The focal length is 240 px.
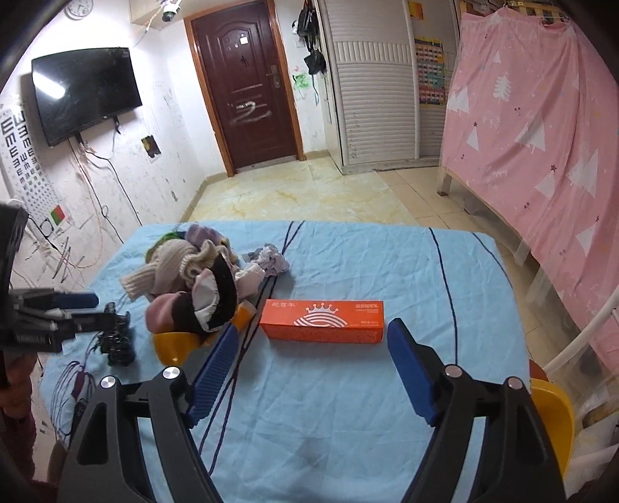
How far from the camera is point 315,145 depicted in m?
2.450

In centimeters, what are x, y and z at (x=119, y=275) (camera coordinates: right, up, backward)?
(-30.1, -1.7, -28.6)

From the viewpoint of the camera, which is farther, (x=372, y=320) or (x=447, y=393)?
(x=372, y=320)

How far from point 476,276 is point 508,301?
0.146 ft

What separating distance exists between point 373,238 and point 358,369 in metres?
0.147

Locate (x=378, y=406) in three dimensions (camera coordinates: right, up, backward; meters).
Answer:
(0.047, -0.097, -0.136)

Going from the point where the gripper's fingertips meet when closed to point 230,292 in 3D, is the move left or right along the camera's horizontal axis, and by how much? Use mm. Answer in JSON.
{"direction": "left", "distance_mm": 61}

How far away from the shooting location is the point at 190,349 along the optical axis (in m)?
0.162

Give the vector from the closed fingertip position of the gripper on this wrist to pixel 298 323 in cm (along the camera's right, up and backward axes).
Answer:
(-1.0, -0.6, -3.9)

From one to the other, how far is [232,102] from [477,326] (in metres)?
2.716

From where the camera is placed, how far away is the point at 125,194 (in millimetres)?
1129

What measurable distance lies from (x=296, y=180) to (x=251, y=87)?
118.2cm

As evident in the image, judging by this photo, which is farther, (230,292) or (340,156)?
(340,156)

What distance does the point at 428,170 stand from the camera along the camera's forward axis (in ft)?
6.573

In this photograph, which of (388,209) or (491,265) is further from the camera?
(388,209)

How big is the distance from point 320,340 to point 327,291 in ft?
0.170

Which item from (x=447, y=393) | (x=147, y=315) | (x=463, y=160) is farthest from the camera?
(x=463, y=160)

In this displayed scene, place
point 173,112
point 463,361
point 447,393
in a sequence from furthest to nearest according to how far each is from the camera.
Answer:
point 173,112, point 463,361, point 447,393

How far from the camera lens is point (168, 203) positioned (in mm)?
1663

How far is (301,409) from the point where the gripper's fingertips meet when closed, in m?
0.066

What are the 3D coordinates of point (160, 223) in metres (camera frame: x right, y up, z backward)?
(-1.135, 0.315, -1.528)

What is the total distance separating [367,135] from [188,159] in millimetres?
1807

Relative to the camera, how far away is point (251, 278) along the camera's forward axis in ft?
0.651

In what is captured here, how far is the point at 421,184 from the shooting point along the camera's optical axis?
1819mm

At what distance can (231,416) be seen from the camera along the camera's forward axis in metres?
0.142

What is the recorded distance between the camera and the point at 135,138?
3.900 feet

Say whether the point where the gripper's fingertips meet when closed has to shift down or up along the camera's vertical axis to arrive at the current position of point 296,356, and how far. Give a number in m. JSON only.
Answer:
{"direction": "down", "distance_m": 0.034}
